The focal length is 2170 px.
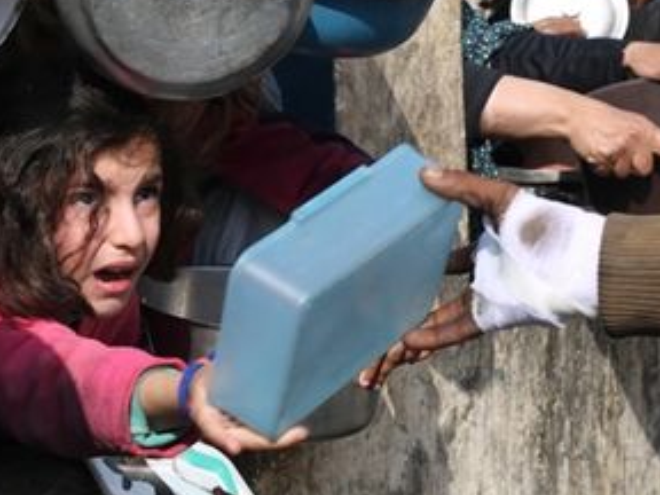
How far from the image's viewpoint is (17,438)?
9.32 ft

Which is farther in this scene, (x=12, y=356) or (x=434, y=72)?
(x=434, y=72)

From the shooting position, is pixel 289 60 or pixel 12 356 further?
pixel 289 60

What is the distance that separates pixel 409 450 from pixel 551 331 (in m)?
0.59

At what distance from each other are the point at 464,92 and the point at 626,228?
4.26 feet

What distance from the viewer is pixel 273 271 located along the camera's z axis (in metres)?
2.62

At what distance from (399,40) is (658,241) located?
0.56 m

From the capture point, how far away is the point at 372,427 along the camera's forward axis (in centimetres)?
381

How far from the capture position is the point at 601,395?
4.74m

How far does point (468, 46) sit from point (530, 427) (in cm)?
99

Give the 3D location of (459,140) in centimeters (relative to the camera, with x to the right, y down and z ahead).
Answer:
(25, -21, 424)

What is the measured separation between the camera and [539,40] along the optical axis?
4922 millimetres

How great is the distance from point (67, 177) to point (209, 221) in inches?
22.8

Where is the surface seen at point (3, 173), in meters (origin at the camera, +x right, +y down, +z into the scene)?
(-0.45, -0.10, 2.96)

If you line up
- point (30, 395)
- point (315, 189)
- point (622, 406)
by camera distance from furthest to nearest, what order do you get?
point (622, 406) → point (315, 189) → point (30, 395)

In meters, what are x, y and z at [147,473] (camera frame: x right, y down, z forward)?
(-0.26, 0.32, 3.06)

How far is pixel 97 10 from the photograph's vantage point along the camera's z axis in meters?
2.84

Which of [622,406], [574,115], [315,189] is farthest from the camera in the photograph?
[622,406]

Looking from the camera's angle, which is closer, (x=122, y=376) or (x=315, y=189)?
(x=122, y=376)

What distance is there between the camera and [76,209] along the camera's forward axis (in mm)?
2967

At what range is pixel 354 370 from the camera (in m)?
2.80

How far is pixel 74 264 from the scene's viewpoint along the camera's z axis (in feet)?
9.64

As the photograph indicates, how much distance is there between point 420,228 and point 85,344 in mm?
461
